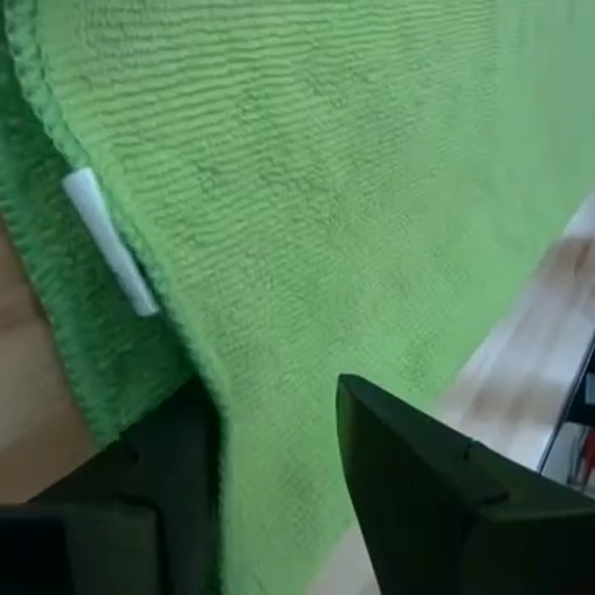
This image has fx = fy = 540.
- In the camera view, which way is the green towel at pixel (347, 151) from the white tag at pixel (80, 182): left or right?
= right
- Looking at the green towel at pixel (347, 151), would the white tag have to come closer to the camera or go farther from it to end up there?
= farther
